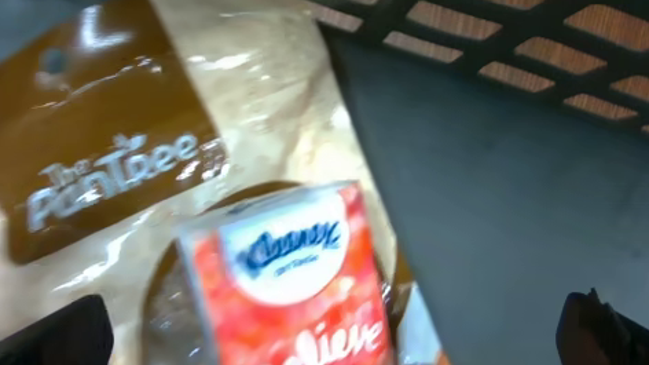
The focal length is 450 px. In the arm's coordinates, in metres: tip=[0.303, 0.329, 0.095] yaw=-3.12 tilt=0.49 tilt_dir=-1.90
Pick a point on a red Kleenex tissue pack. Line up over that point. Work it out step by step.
Red Kleenex tissue pack: at (293, 300)
Going straight down, the gripper lands at: (315, 287)
Gap right in the image ~ -0.006 m
Gap up in the image ~ -0.003 m
Image right, in the arm's axes = (cos(yaw), sin(yaw)) = (cos(-3.12), sin(-3.12)) = (-1.000, -0.022)
Image up, in the arm's axes = (-sin(yaw), cos(yaw)) = (0.022, -1.000)
Move = gap right * image right + gap up * image up = -0.006 * (-1.000, -0.022) + (-0.003) * (0.022, -1.000) = (0.006, 0.003) m
New position = tip + move = (0.303, 0.329) + (0.006, 0.003) = (0.309, 0.332) m
Length of the move = sqrt(0.006**2 + 0.003**2) = 0.007 m
Lined up to begin with (within 0.02 m)? 0.007 < 0.02, so yes
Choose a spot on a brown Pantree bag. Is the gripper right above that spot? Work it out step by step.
Brown Pantree bag: at (129, 148)
Going straight down, the gripper lands at: (315, 287)
Gap right in the image ~ -0.054 m
Gap up in the image ~ 0.038 m
Image right, in the arm's axes = (cos(yaw), sin(yaw)) = (cos(-3.12), sin(-3.12)) = (-1.000, -0.022)
Image up, in the arm's axes = (-sin(yaw), cos(yaw)) = (0.022, -1.000)
Move = gap right * image right + gap up * image up = -0.054 * (-1.000, -0.022) + 0.038 * (0.022, -1.000) = (0.055, -0.037) m
New position = tip + move = (0.303, 0.329) + (0.055, -0.037) = (0.358, 0.292) m
Length of the move = sqrt(0.055**2 + (-0.037)**2) = 0.066 m
Lined up (within 0.02 m)? 0.066 >= 0.02, so no
